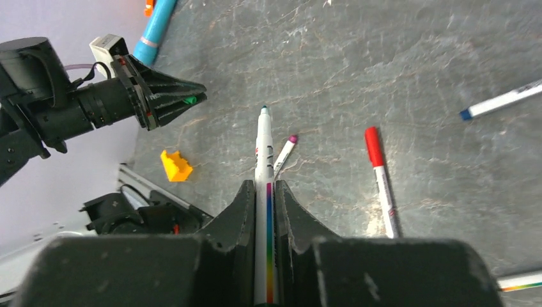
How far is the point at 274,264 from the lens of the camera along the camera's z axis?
9.6 centimetres

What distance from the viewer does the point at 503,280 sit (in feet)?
0.70

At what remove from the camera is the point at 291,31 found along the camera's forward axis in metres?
0.38

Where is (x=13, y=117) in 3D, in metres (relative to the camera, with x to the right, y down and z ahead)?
(-0.282, -0.041, 0.301)

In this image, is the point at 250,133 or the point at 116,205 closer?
the point at 250,133

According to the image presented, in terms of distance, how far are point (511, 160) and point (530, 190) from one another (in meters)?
0.03

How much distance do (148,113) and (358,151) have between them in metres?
0.27

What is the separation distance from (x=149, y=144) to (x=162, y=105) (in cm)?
30.9

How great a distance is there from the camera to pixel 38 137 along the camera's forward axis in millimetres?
320

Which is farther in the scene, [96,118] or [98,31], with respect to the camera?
[98,31]

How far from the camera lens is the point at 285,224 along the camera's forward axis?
0.09 metres

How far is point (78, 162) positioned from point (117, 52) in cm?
41.0

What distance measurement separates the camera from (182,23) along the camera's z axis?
57.0cm

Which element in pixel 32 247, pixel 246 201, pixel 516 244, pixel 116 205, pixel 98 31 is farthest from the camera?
pixel 98 31

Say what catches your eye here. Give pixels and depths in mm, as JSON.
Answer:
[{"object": "blue-capped marker", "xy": [502, 101], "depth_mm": 218}, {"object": "grey table", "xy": [409, 57], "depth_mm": 274}, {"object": "white marker", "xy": [263, 146], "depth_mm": 158}]

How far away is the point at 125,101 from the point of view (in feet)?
1.19

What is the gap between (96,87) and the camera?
13.79 inches

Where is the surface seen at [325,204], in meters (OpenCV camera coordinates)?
(0.067, 0.059, 0.330)
